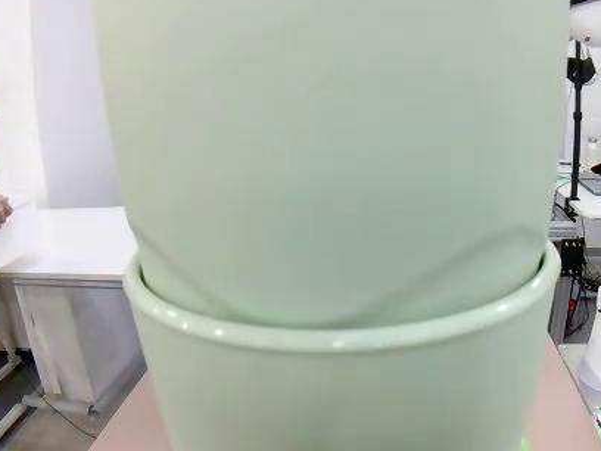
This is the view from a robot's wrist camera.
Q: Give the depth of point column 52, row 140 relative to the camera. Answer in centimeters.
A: 182.6 centimeters.
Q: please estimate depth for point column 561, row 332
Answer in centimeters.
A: 211.8 centimeters.
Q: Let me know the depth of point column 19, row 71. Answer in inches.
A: 66.5 inches.
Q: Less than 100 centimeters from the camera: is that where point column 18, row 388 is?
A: No.
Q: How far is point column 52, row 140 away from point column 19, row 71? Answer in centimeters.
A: 29.1 centimeters.
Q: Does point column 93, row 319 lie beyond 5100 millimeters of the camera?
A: No.
